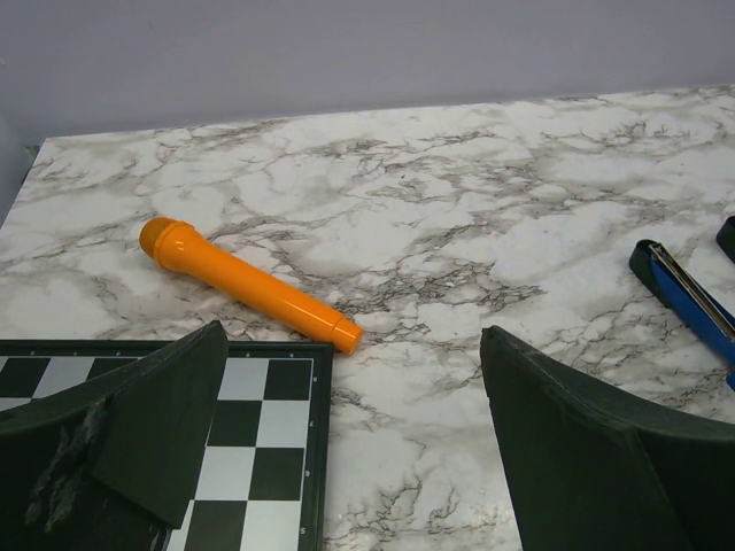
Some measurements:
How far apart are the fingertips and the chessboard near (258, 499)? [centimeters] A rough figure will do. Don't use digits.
Twenty-one centimetres

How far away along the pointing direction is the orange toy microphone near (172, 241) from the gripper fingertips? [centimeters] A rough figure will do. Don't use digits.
Twenty-one centimetres

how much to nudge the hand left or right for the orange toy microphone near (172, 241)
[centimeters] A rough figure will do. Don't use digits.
Seventeen centimetres left

